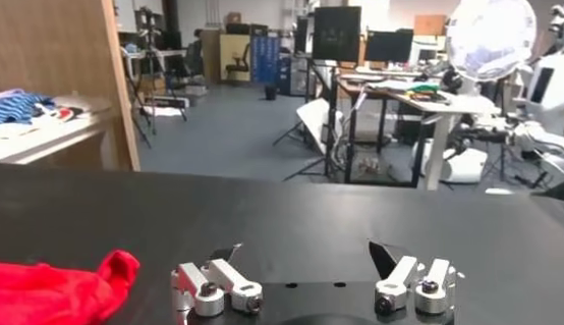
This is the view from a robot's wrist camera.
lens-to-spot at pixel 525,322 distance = 1.1 ft.
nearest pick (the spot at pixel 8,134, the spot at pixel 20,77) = The spot at pixel 8,134.
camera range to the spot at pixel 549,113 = 4.8 ft.
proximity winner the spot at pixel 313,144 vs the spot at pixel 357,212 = The spot at pixel 357,212.
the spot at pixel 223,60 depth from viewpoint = 23.9 ft.
